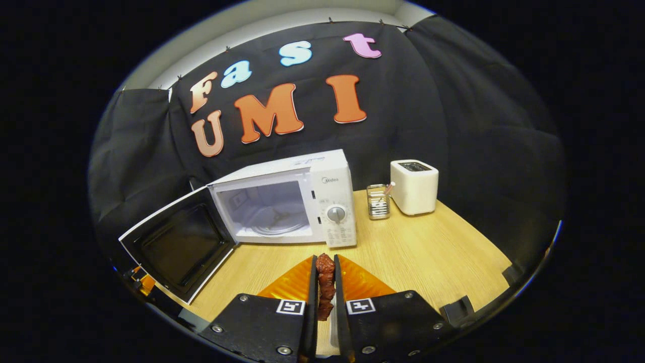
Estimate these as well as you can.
Operator: What's the camera's distance to the spot at pixel x=376, y=244?
Robot: Around 399 millimeters
Operator: what depth is the spot at pixel x=337, y=275 at
Robot: Around 96 millimeters
Operator: Need depth of the meat at x=325, y=285 from the camera.
Robot: Around 97 millimeters
Operator: Which of the spot at pixel x=246, y=185 and the spot at pixel x=310, y=287 is at the greater distance from the camera?
Robot: The spot at pixel x=246, y=185
Operator: Estimate how far from the lens the spot at pixel x=425, y=248 is.
Robot: Around 322 millimeters
